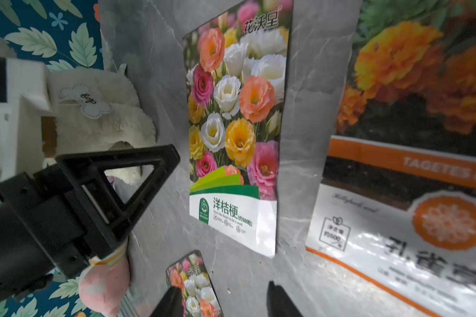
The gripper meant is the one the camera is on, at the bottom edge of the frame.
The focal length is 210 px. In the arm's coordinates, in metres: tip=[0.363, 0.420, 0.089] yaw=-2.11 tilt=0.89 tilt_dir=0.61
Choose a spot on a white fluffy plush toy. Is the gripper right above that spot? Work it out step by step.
White fluffy plush toy: pixel (110, 126)
Where the gripper would land: (303, 249)
Offset right in the image ≈ -0.224 m
Offset up in the image ≈ 0.090 m
Image right, in the arm's axes = (cos(yaw), sin(yaw)) = (cos(-2.11), sin(-2.11)) = (-0.513, -0.858)
Image up, in the arm's axes = (-sin(yaw), cos(yaw)) = (0.858, -0.513)
Move = offset right × image right + offset up × image up = -0.224 × (-0.513, -0.858) + 0.090 × (0.858, -0.513) = (0.192, 0.146) m
New position = tip + move = (0.363, 0.420) + (0.192, 0.146) = (0.555, 0.566) m
Length of the move = √(0.192² + 0.146²) = 0.241 m
Lined up (within 0.02 m)? 0.241 ≥ 0.02, so no
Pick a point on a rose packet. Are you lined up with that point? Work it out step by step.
Rose packet: pixel (235, 50)
Where the gripper would land: (303, 249)
Offset right in the image ≈ -0.057 m
Offset up in the image ≈ 0.135 m
Image right, in the arm's axes = (cos(yaw), sin(yaw)) = (cos(-2.11), sin(-2.11)) = (-0.513, -0.858)
Image up, in the arm's axes = (-sin(yaw), cos(yaw)) = (0.858, -0.513)
Move = offset right × image right + offset up × image up = -0.057 × (-0.513, -0.858) + 0.135 × (0.858, -0.513) = (0.145, -0.020) m
New position = tip + move = (0.363, 0.420) + (0.145, -0.020) = (0.508, 0.400) m
Length of the move = √(0.145² + (-0.020)²) = 0.146 m
Lined up (within 0.02 m)? 0.146 ≥ 0.02, so no
